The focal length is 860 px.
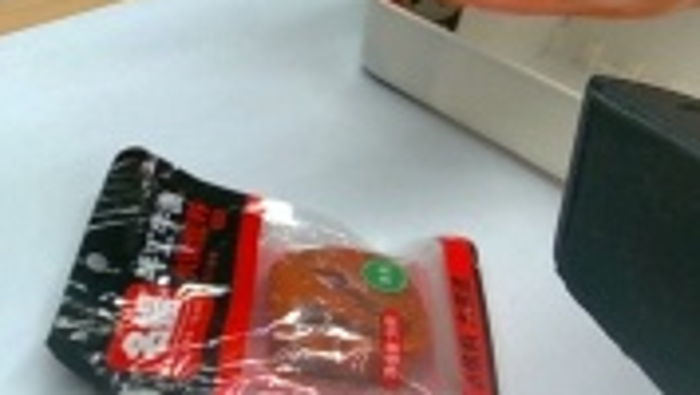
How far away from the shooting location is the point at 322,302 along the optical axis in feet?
1.027

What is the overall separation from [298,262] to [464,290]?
6.6cm

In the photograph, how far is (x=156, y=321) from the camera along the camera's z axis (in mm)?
299

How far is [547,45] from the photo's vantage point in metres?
0.535

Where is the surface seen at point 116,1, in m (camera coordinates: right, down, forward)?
(-0.147, -0.124, 0.522)

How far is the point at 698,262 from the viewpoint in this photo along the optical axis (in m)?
0.089

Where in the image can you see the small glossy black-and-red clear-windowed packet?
(270,325)

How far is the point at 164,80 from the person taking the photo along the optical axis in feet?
1.462

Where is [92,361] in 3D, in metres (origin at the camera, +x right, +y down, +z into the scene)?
(-0.085, 0.055, 0.277)

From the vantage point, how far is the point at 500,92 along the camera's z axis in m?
0.430

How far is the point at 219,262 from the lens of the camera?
0.327 meters

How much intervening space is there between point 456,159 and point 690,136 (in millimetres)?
353

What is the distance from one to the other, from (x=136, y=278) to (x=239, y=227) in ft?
0.169

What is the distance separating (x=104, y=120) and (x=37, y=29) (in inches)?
3.82

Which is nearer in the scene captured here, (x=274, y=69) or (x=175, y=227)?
(x=175, y=227)

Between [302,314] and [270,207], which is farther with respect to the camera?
[270,207]

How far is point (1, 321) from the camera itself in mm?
296
